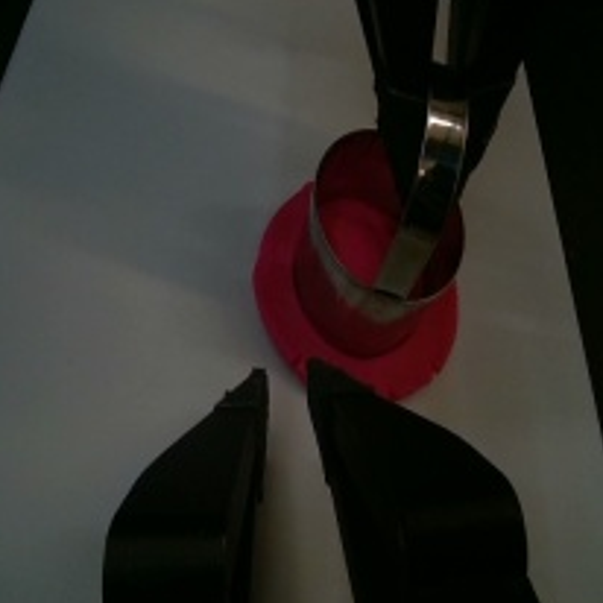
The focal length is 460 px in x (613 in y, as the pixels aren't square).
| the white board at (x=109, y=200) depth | 7.5 in. |
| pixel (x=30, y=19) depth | 8.6 in. |
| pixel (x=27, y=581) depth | 5.4 in. |
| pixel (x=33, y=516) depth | 5.6 in. |
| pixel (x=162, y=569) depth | 2.7 in. |
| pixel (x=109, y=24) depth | 8.8 in. |
